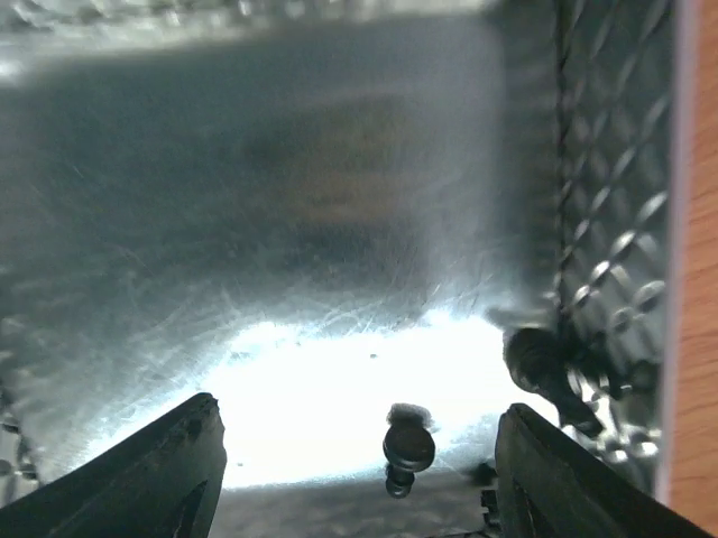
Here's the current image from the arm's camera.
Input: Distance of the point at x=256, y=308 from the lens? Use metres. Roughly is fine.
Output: The estimated depth of the point at x=256, y=308 from the camera is 0.13 metres.
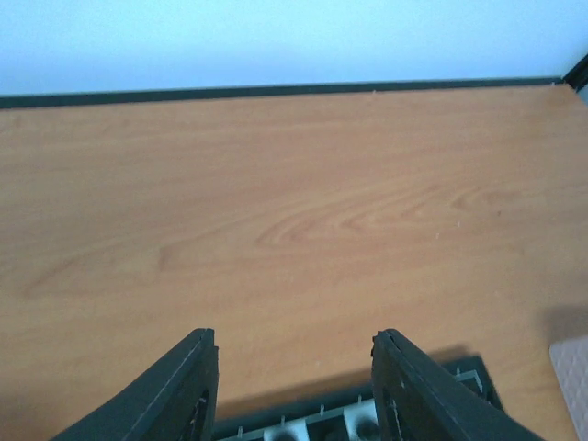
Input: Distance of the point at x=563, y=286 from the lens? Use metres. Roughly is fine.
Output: The estimated depth of the point at x=563, y=286 from the camera is 0.40 metres.
